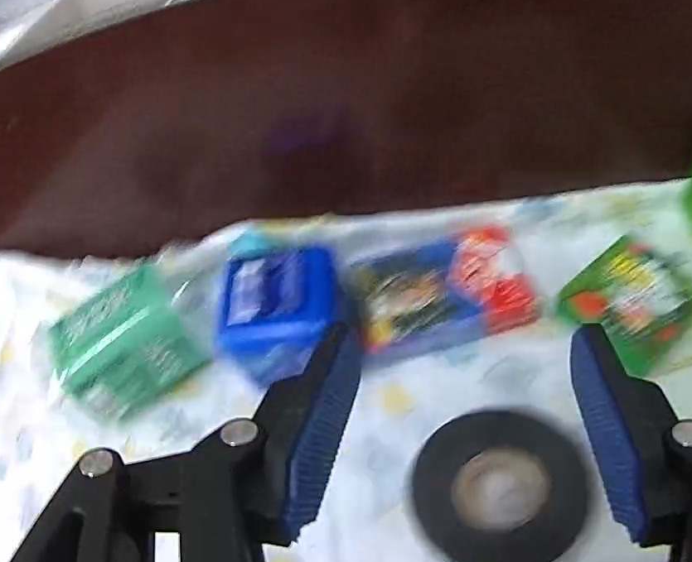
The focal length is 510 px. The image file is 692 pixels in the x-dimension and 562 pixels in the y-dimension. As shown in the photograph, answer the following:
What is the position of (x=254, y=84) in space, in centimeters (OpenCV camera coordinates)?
(-4.6, -8.9, 22.2)

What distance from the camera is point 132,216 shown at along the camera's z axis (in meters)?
0.291

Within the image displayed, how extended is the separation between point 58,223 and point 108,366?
12.9 centimetres

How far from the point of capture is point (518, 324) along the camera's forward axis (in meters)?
0.239

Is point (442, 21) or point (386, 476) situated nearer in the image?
point (442, 21)

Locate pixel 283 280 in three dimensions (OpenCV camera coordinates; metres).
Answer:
(-0.028, 0.000, 0.226)

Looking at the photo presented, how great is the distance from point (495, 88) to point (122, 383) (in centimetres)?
23.2

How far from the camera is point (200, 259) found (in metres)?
0.260

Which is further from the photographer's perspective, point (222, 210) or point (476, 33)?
point (222, 210)

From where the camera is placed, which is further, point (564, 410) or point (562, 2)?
point (564, 410)

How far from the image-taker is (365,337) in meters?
0.240

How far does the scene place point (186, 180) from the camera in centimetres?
26.9

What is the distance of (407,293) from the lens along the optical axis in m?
0.250

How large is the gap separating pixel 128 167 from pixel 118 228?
51 millimetres

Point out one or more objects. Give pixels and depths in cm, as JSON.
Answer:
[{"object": "blue box", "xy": [278, 308], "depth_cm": 21.7}, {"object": "dark brown board", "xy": [403, 80], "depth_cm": 21.8}, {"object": "small green packet", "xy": [631, 300], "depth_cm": 21.3}]

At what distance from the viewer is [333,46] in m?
0.207

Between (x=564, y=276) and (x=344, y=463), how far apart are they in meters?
0.149

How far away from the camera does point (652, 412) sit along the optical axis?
74 mm
